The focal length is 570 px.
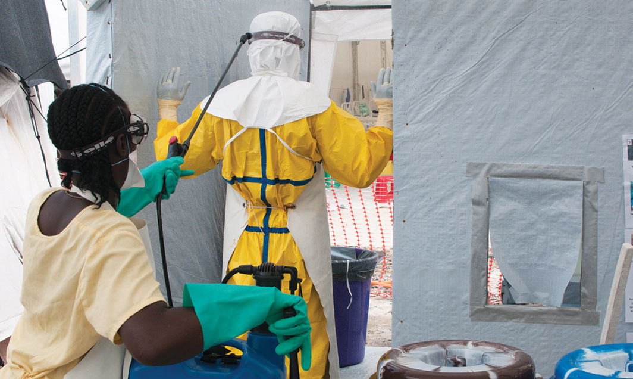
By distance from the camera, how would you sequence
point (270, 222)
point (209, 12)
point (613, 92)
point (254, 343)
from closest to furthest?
point (254, 343)
point (613, 92)
point (270, 222)
point (209, 12)

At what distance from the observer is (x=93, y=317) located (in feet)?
3.77

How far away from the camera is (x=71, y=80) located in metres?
3.47

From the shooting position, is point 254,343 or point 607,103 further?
point 607,103

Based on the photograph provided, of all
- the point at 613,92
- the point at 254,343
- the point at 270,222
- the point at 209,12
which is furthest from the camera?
the point at 209,12

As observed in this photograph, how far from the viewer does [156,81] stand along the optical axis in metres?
2.79

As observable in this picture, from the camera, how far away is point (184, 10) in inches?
119

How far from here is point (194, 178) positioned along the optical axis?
124 inches

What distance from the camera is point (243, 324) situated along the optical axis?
1.22 meters

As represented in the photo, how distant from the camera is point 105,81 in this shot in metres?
2.51

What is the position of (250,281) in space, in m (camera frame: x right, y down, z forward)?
(-0.29, 0.41, 2.52)

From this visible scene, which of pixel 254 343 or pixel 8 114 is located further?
pixel 8 114

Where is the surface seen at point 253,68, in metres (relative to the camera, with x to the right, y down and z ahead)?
(-0.29, -0.57, 2.66)

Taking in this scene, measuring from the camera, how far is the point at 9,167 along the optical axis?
291cm

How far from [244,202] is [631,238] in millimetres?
1638

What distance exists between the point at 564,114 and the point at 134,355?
1832mm

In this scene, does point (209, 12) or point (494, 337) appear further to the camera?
point (209, 12)

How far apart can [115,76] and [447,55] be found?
1.42 m

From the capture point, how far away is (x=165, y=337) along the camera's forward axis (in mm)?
1114

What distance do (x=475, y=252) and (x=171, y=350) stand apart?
4.80 ft

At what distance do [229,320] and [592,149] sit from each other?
1.67m

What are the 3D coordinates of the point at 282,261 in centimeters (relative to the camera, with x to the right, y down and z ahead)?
(-15, 32, 254)

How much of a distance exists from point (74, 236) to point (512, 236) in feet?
5.45
